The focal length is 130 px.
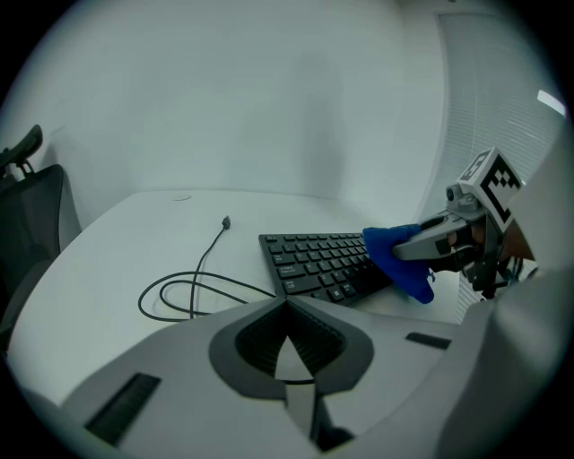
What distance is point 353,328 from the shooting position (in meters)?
0.053

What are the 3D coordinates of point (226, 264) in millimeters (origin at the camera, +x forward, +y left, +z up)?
(163, 78, -45)

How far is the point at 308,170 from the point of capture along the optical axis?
517 millimetres

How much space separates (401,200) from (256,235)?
84.9cm

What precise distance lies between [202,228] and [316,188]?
480 millimetres

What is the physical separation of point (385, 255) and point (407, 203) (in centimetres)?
73.8

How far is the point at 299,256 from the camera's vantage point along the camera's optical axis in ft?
0.525

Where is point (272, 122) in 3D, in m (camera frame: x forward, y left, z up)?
(0.380, 0.050, 0.357)

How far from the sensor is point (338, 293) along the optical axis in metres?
0.124

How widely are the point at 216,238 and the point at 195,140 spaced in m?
0.354

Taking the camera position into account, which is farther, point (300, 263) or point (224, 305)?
point (300, 263)

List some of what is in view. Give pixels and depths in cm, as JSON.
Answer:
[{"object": "keyboard", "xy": [318, 264], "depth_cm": 15.6}, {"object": "cloth", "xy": [396, 261], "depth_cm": 15.2}]

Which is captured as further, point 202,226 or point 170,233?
point 202,226

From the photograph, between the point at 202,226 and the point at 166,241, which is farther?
the point at 202,226

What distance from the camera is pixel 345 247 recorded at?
20.7 cm

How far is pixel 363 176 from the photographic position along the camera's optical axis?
0.630 meters

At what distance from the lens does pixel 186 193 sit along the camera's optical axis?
35.9cm

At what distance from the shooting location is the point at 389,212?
2.241 ft
